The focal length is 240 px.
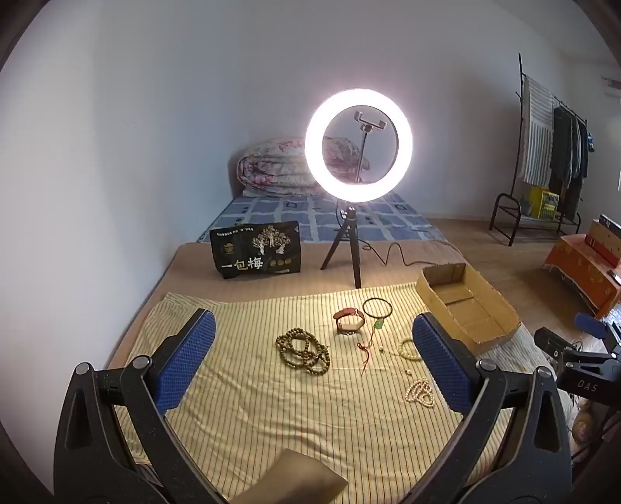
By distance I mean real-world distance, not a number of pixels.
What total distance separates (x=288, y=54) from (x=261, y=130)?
62.7 centimetres

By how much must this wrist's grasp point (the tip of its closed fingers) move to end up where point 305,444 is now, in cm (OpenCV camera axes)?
(-0.8, 25.6, 12.8)

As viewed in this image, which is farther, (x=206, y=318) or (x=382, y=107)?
(x=382, y=107)

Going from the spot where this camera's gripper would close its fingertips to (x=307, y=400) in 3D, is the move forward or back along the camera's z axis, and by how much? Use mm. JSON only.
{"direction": "forward", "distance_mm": 198}

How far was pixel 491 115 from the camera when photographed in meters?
1.452

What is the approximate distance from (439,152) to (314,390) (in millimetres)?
1986

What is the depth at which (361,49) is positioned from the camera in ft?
4.233

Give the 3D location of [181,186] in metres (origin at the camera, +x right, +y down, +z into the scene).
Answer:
(-0.451, -0.203, 0.727)

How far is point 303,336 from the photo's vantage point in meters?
0.450

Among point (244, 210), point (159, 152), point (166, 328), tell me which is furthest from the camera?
point (244, 210)

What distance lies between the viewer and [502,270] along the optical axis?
3.898 ft

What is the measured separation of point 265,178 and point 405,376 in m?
1.183

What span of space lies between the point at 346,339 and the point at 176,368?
420 mm

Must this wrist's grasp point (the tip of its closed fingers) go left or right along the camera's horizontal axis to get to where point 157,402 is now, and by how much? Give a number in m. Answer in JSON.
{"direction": "left", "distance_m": 0.051}

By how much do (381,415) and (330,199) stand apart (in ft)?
3.693

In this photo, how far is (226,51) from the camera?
0.900 meters

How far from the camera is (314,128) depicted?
0.434m

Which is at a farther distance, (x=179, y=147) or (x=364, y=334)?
(x=179, y=147)

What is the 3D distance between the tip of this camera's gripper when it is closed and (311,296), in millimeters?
442

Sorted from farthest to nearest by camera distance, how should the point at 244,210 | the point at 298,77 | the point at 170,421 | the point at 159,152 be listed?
1. the point at 298,77
2. the point at 244,210
3. the point at 159,152
4. the point at 170,421

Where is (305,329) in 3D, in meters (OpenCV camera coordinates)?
(-0.013, 0.175, 0.474)

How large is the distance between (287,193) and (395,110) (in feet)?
3.099

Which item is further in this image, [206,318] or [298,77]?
[298,77]

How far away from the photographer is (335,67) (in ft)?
4.494

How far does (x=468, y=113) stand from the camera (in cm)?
148.3

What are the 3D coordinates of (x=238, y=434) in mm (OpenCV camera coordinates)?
(-110, 289, 266)

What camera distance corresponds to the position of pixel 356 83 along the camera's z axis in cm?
143.3
